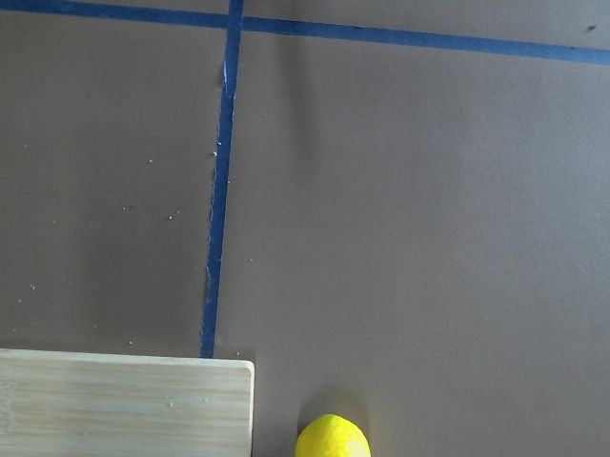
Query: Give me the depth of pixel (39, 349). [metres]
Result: 0.322 meters.
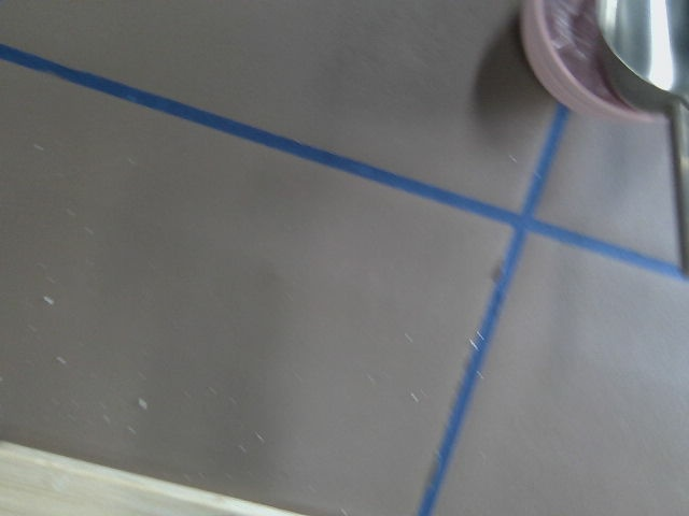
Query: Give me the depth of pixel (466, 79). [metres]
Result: 0.356 meters.
